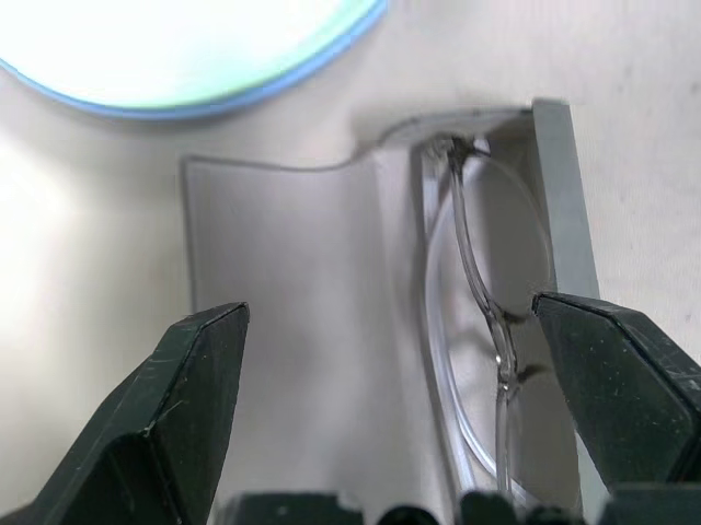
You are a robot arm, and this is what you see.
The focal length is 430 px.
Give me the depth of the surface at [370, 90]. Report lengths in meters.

Maybe 0.149 metres.

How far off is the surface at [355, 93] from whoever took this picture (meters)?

It's about 0.149 metres away.

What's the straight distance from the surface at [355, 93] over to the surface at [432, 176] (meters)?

0.040 metres

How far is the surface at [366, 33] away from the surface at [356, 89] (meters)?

approx 0.020 metres

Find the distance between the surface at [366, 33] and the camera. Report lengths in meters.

0.149 metres from the camera.

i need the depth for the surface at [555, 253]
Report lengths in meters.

It's about 0.119 metres away.

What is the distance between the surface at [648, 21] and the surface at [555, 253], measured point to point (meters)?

That's roughly 0.088 metres.

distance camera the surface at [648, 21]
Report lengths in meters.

The surface at [648, 21] sits about 0.138 metres away.

